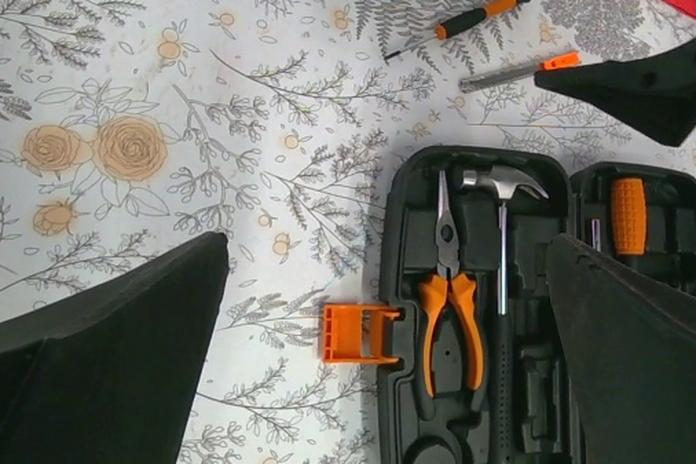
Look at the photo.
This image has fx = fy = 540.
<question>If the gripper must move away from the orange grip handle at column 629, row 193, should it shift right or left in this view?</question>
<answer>Left</answer>
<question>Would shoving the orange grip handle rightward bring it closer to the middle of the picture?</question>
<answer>No</answer>
